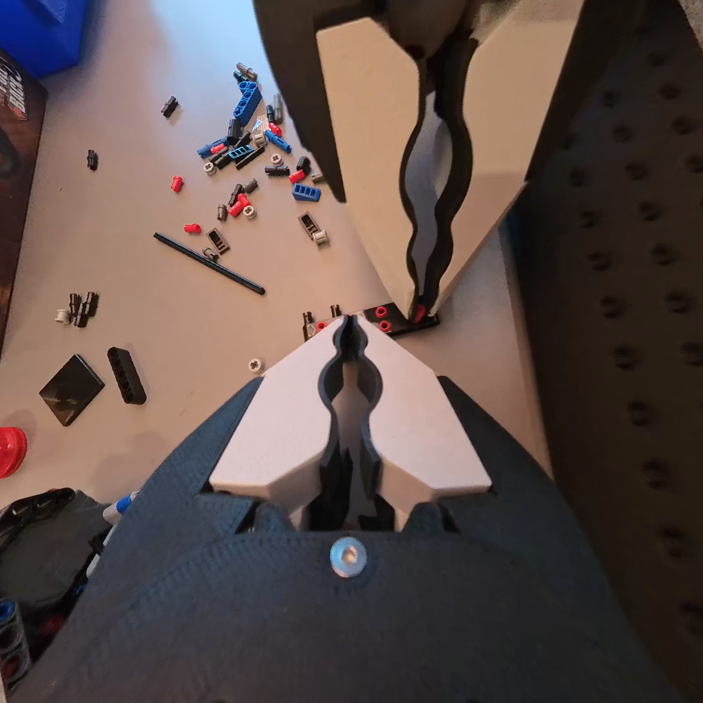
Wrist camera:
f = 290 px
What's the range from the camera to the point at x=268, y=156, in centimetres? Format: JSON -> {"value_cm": 20.5}
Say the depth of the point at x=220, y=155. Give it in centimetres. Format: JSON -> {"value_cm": 20.8}
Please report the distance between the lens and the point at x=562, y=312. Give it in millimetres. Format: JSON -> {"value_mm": 130}
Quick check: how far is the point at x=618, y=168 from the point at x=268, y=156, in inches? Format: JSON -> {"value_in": 7.9}
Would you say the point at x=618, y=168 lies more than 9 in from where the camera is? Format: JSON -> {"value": false}
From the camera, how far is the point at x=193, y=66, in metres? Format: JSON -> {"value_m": 0.243}
